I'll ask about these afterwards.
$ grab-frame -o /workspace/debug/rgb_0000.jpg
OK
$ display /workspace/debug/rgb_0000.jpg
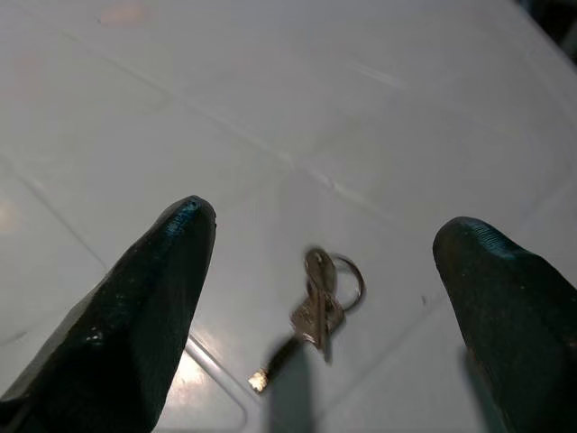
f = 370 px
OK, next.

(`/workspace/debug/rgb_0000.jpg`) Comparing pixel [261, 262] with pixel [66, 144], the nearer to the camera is pixel [261, 262].
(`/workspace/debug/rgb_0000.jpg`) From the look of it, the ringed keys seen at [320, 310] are 0.150 m from the camera.
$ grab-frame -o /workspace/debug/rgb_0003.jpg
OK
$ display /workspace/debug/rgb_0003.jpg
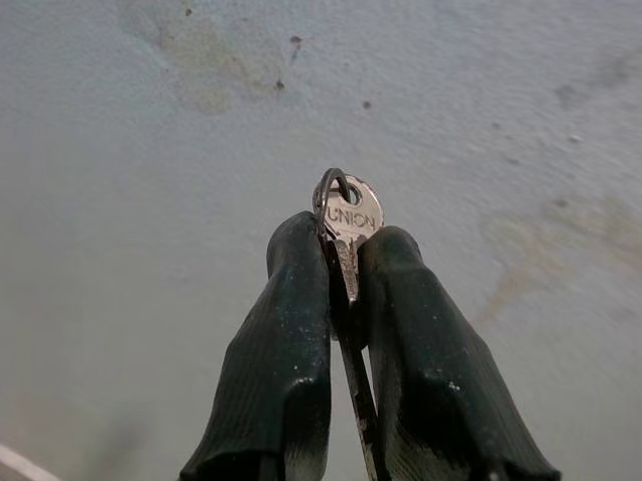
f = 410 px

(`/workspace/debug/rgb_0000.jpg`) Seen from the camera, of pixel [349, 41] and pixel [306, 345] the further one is pixel [349, 41].
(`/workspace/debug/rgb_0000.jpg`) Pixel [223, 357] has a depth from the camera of 0.141 m.
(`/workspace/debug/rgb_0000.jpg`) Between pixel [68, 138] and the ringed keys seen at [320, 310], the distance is 0.198 m.
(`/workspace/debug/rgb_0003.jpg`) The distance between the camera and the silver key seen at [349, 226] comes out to 0.097 m.
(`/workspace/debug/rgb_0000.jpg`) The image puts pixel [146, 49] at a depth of 0.301 m.
